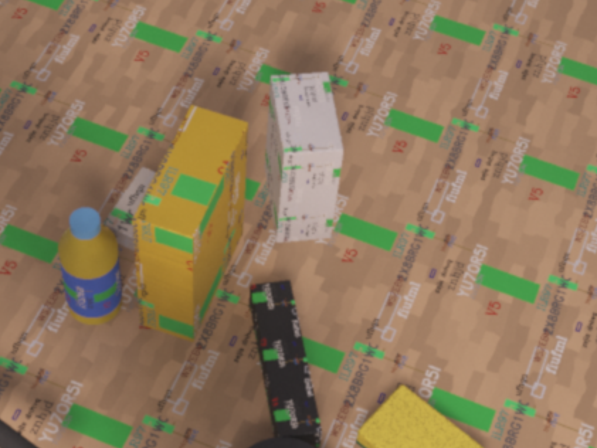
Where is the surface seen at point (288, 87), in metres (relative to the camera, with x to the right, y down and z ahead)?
(-0.010, -0.144, 1.421)

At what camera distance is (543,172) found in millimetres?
1586

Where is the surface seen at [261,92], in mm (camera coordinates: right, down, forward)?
(-45, -159, 1627)

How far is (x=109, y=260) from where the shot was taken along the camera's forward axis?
135.1 centimetres

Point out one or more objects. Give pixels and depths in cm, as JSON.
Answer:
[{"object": "box", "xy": [284, 362], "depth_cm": 137.8}, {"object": "bottle", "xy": [90, 268], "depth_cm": 134.3}, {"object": "sponge", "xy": [421, 447], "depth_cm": 134.8}]

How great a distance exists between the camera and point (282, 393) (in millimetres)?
1358

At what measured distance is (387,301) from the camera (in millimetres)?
1473

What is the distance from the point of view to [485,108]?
1.64 m

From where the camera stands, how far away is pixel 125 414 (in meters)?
1.38

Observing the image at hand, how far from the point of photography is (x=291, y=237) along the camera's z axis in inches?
59.11

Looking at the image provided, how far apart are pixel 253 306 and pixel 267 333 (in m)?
0.04

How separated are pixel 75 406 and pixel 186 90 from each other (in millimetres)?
436

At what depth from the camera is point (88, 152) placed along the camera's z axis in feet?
5.12

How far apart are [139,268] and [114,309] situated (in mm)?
105
